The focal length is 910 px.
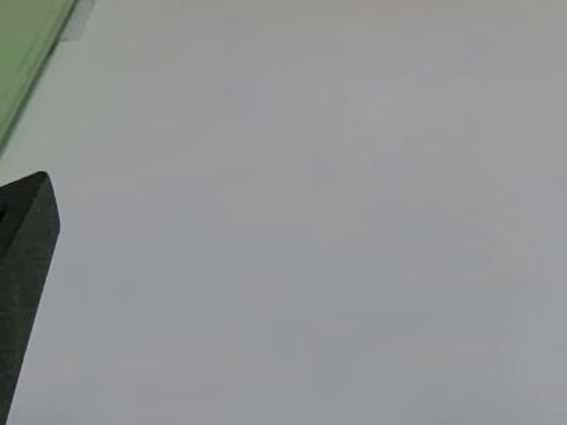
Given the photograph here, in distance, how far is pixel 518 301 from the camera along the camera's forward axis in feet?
0.801

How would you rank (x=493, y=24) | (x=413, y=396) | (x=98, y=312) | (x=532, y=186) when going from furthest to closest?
1. (x=493, y=24)
2. (x=532, y=186)
3. (x=98, y=312)
4. (x=413, y=396)

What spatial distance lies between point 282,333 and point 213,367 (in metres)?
0.021

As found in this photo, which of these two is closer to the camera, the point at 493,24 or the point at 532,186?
the point at 532,186

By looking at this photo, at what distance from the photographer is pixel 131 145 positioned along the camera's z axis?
29.6 cm

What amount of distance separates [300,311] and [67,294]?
0.207 feet

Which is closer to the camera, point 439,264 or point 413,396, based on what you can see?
point 413,396

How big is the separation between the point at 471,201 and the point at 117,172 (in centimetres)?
11.0

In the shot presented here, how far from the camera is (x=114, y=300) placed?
0.245m

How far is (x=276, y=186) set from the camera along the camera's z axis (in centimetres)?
28.1

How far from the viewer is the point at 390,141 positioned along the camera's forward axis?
299 millimetres

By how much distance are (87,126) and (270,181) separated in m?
0.068

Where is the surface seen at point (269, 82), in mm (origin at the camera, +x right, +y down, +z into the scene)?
(-5, -46, 324)

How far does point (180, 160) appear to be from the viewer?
290mm

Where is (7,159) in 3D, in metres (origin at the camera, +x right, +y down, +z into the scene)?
(-0.087, -0.017, 0.290)

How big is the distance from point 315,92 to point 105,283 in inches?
4.36

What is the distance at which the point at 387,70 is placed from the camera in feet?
1.085

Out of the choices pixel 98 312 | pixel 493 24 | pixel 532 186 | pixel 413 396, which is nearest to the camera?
pixel 413 396

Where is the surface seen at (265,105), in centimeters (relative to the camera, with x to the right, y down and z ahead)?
(-0.6, -3.7, 31.3)

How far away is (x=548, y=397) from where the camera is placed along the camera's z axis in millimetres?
220

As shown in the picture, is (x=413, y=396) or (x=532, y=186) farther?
(x=532, y=186)

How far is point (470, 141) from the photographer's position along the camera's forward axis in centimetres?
29.9

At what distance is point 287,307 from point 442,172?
0.076 m
